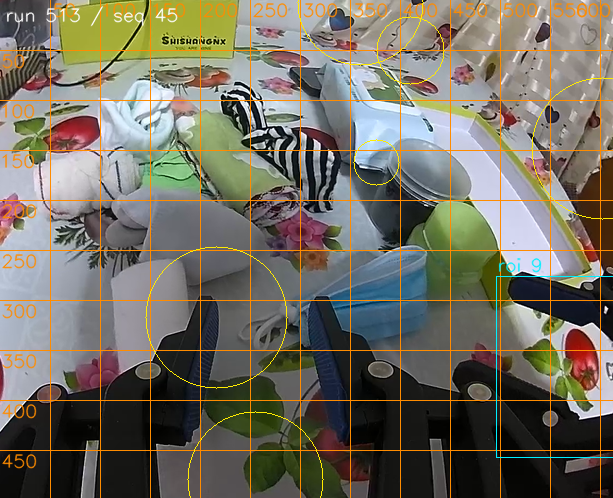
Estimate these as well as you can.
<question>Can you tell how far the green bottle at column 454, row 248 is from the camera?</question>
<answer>0.190 m</answer>
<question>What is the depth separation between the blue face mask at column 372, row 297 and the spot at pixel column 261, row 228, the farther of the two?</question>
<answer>0.051 m</answer>
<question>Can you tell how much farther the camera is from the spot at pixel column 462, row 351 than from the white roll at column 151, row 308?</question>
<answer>0.050 m</answer>
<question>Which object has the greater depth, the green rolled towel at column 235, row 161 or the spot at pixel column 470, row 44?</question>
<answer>the spot at pixel column 470, row 44</answer>
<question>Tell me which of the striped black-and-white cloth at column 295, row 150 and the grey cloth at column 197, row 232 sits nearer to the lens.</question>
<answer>the grey cloth</answer>
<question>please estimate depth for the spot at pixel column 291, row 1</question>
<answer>0.513 m</answer>
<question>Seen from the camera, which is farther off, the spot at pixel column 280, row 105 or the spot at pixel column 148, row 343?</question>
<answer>the spot at pixel column 280, row 105</answer>
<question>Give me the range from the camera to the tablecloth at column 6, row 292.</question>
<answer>0.156 m</answer>
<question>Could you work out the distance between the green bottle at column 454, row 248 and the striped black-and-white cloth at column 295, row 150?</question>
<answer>0.126 m</answer>
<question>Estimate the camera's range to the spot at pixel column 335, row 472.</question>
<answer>0.151 m</answer>
